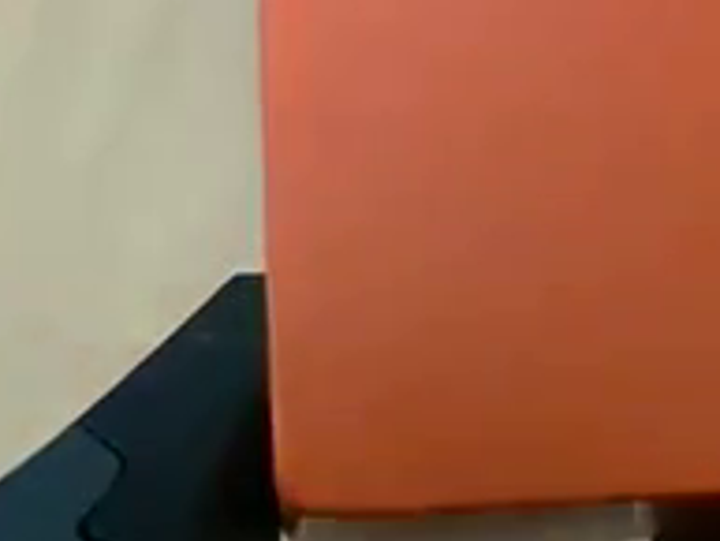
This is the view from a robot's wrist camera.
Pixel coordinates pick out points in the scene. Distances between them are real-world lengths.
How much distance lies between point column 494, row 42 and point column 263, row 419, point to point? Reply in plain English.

Just about 2.9 cm.

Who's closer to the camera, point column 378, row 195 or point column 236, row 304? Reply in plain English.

Point column 378, row 195 is nearer.

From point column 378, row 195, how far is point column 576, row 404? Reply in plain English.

Approximately 1.6 cm.

